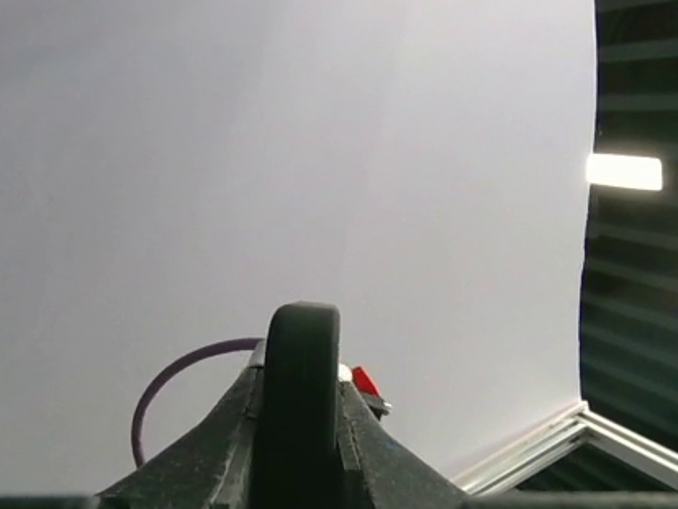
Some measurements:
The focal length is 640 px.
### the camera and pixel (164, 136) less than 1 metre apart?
yes

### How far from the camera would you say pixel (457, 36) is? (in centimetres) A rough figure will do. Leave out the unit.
69

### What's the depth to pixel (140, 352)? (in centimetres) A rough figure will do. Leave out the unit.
62

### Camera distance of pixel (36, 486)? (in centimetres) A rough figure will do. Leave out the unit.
60

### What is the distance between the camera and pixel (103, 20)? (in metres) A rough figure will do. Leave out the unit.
0.54

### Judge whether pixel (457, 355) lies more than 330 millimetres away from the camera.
yes

